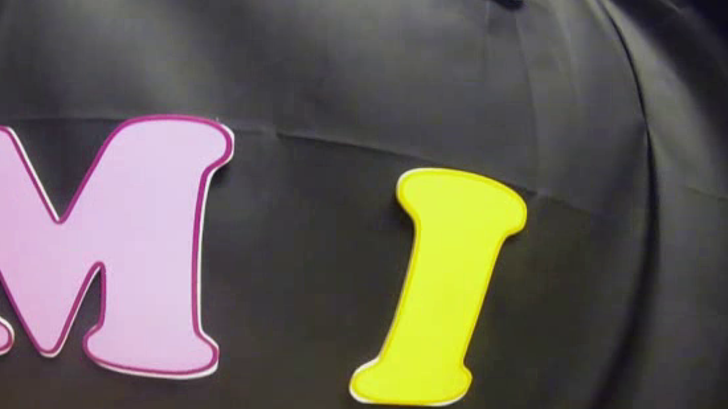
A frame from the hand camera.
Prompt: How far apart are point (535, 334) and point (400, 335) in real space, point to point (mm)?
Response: 196

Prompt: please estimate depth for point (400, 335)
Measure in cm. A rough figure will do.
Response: 44

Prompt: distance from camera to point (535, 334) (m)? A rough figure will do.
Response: 0.49

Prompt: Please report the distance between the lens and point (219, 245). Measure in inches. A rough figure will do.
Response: 15

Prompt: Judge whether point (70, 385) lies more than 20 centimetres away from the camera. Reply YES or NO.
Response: YES

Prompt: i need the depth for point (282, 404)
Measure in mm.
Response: 413

